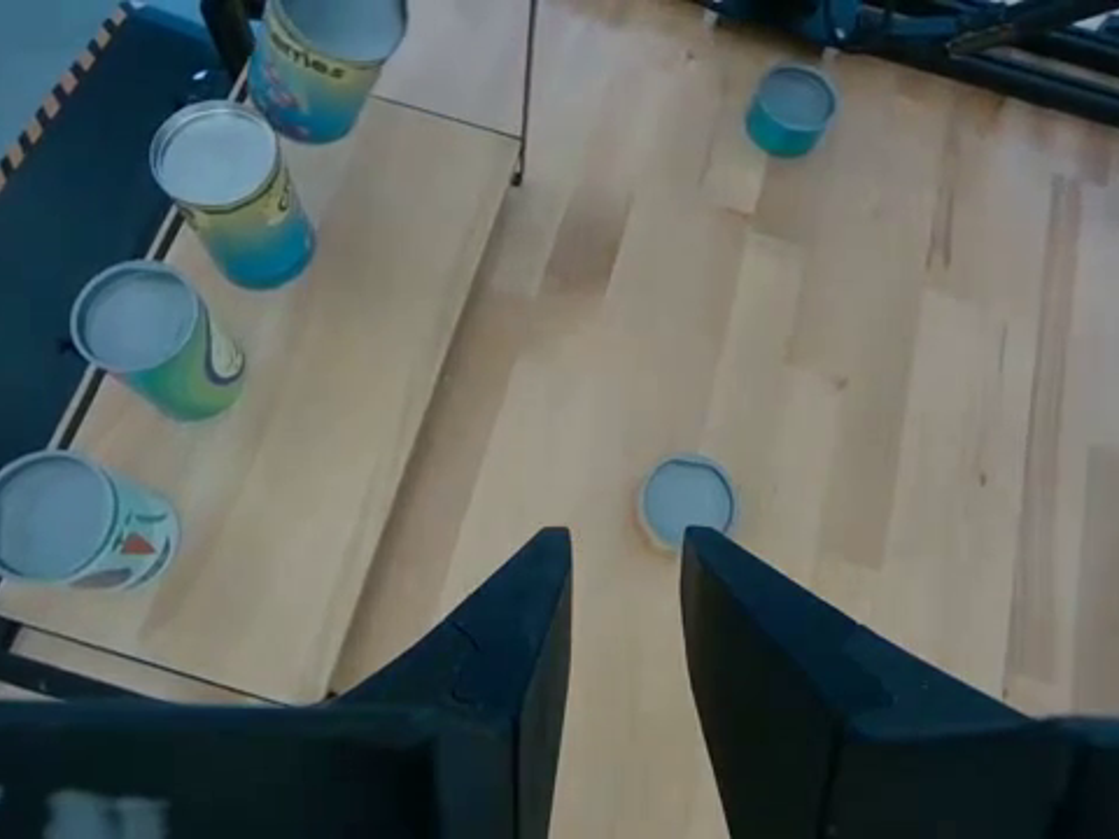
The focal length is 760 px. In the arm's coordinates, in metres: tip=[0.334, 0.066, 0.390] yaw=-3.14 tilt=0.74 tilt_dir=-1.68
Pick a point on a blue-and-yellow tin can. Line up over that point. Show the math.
Blue-and-yellow tin can: pixel (329, 38)
Where the gripper would land: (507, 692)
Gap right in the picture ~ -0.106 m
Gap up in the picture ~ 0.300 m
Picture right, in the arm's axes = (cos(yaw), sin(yaw)) = (cos(-3.14), sin(-3.14)) = (-1.000, -0.002)
Picture up, in the arm's axes = (-sin(yaw), cos(yaw)) = (0.002, -1.000)
Move = gap right * picture right + gap up * picture up = -0.106 * (-1.000, -0.002) + 0.300 * (0.002, -1.000) = (0.107, -0.300) m
Goal = tip + move = (0.334, 0.066) + (0.107, -0.300) = (0.441, -0.234) m
Distance to move = sqrt(0.107**2 + (-0.300)**2) = 0.319 m
Lined up before moving (within 0.02 m)? 0.319 >= 0.02, so no
